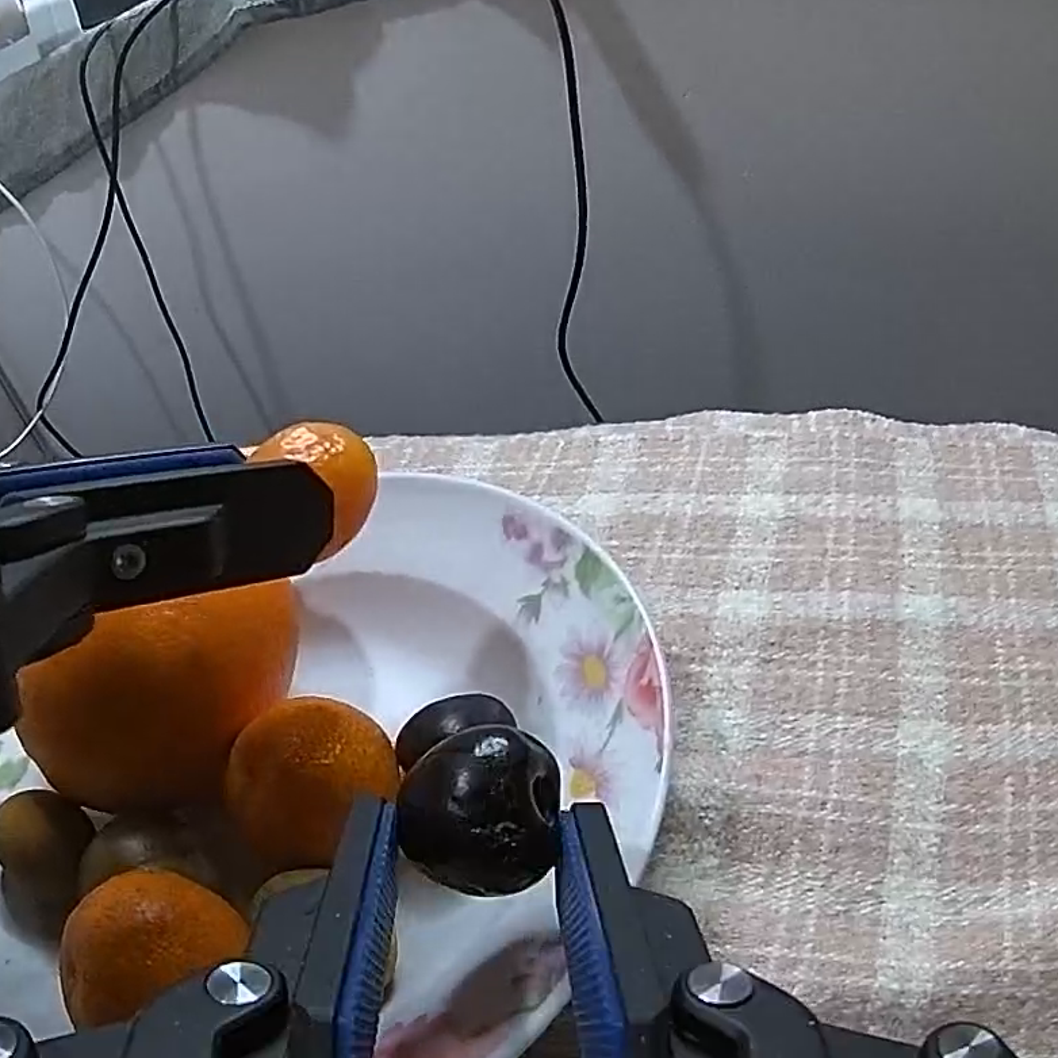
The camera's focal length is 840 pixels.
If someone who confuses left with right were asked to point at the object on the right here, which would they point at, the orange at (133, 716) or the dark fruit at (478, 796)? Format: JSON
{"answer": "the orange"}

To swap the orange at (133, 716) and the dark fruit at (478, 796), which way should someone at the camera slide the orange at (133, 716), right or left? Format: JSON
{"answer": "right"}

